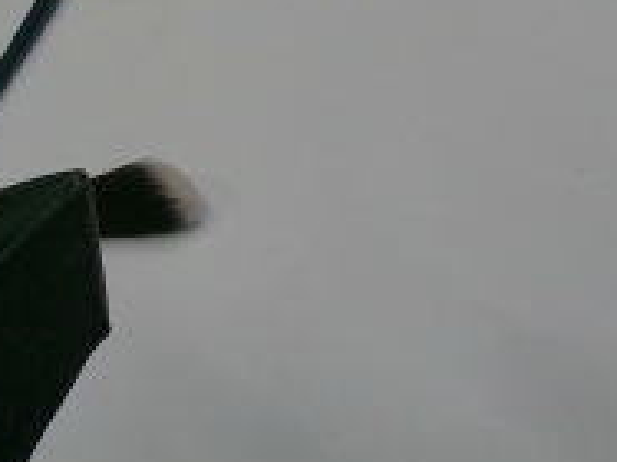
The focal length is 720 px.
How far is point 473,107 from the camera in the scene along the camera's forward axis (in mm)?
263

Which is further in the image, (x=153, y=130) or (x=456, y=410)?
(x=153, y=130)

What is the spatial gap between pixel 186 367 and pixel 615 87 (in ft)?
0.645

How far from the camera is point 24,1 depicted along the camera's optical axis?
336mm

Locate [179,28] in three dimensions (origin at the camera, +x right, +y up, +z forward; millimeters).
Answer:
(-55, 89, 314)

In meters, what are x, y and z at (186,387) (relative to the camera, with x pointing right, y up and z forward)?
(-0.028, -0.037, 0.179)

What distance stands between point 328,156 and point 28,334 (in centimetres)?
17.4

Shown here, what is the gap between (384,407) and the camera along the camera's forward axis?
0.171 metres

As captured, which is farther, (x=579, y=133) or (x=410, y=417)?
(x=579, y=133)

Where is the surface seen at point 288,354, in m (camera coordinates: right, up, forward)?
(-0.004, -0.031, 0.184)

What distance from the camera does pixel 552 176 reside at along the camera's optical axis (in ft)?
0.758

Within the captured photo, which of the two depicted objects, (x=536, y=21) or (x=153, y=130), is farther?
(x=536, y=21)

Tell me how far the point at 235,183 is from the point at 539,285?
0.328 feet

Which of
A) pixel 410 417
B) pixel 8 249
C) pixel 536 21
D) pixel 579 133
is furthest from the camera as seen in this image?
pixel 536 21

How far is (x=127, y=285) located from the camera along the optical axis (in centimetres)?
20.4

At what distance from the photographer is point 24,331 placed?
0.076 m

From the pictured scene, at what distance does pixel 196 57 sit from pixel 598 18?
0.183m

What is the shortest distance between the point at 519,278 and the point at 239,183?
0.093 m

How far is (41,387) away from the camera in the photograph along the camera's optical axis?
0.262 ft

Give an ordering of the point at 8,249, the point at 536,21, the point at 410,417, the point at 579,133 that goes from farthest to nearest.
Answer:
1. the point at 536,21
2. the point at 579,133
3. the point at 410,417
4. the point at 8,249

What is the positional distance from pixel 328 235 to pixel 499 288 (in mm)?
52

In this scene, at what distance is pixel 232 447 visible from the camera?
167 millimetres

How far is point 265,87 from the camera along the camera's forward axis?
0.906 ft
